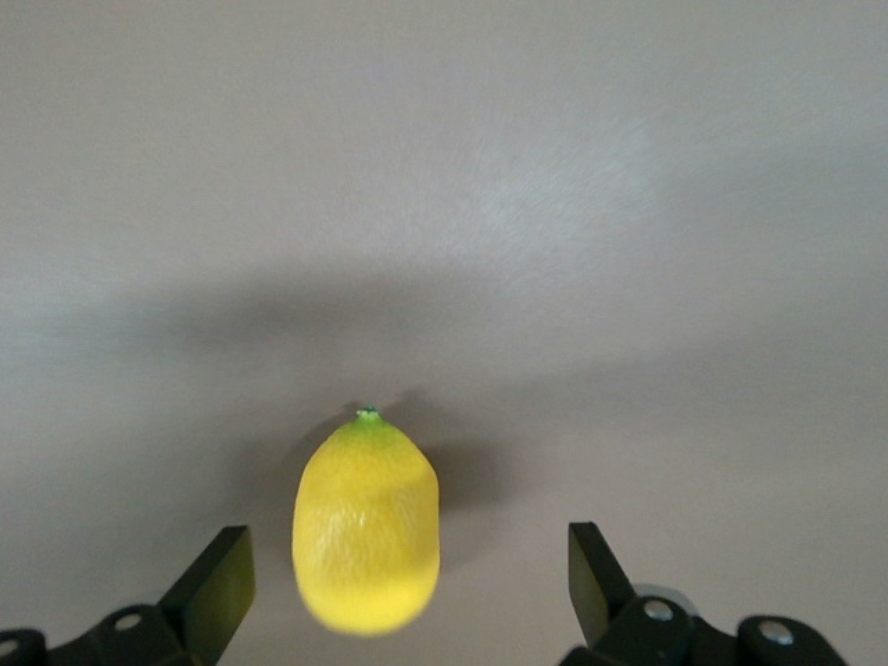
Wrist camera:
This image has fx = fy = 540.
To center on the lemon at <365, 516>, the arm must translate left.
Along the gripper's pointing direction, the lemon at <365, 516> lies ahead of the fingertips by 3.2 cm.
